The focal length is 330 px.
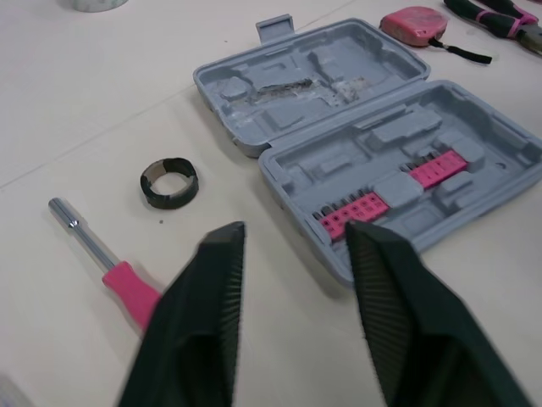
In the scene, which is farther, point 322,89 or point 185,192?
point 322,89

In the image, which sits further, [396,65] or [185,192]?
[396,65]

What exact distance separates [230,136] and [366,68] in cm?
16.8

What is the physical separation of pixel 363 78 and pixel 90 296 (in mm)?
307

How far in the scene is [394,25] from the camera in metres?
0.373

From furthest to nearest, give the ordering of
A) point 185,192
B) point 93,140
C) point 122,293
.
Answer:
point 93,140 → point 185,192 → point 122,293

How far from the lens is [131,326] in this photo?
0.208 meters

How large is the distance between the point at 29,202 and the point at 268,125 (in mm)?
213

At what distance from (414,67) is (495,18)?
0.156 metres

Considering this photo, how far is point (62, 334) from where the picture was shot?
208mm

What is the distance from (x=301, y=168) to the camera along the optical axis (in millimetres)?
267

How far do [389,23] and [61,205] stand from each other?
0.384 metres

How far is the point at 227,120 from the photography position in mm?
290

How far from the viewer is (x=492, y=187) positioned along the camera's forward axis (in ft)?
0.806

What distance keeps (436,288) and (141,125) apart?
1.054 ft

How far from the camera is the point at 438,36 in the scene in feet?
1.217

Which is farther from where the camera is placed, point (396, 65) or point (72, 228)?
point (396, 65)

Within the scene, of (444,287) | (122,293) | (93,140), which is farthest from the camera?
(93,140)

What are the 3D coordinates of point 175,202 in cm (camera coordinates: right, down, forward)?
(-7.2, -0.1, 25.3)

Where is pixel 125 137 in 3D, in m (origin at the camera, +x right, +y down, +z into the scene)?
(-0.138, -0.063, 0.318)

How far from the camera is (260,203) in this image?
0.851ft

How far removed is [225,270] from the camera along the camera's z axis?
6.9 centimetres

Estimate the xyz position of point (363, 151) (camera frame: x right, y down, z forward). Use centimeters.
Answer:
(7.8, -4.3, 27.6)
